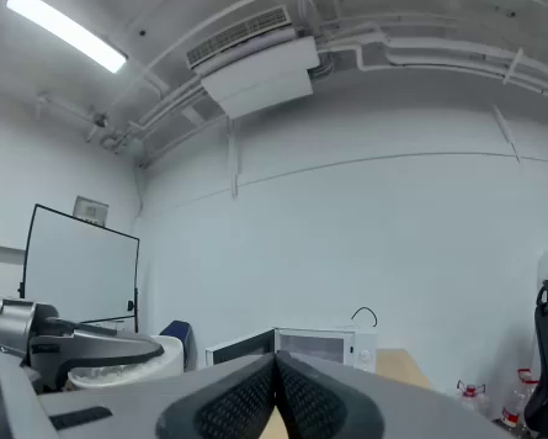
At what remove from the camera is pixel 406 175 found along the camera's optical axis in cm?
116.3

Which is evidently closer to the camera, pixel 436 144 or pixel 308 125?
pixel 436 144

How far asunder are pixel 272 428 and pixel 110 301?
1890 millimetres

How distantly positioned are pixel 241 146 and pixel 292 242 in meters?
1.188

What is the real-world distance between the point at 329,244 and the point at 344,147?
804mm

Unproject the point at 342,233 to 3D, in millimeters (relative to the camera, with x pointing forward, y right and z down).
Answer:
(1208, 465, 86)

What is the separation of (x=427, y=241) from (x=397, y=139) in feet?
2.668

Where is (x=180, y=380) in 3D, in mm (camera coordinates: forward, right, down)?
(59, -44, 70)

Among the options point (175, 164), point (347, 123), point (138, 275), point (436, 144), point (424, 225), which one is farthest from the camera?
point (175, 164)

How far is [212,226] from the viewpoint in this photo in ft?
5.602

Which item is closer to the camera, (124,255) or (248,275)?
(248,275)

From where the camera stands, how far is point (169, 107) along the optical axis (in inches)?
71.70

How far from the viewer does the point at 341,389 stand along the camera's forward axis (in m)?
0.052

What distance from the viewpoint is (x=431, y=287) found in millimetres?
861

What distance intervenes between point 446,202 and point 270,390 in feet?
4.883

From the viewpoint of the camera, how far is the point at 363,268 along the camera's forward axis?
1.075 m

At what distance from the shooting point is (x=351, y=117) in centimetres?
151.3

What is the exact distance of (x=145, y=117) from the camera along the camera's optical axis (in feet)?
6.199

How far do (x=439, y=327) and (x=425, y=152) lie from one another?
1218 millimetres

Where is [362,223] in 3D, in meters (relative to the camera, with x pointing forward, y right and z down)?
(1.177, 0.591, 0.014)

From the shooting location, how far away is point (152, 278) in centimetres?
189.7

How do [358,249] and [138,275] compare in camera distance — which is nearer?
[358,249]

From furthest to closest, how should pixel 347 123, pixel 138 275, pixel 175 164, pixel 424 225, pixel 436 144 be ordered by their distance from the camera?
pixel 175 164 → pixel 138 275 → pixel 347 123 → pixel 436 144 → pixel 424 225
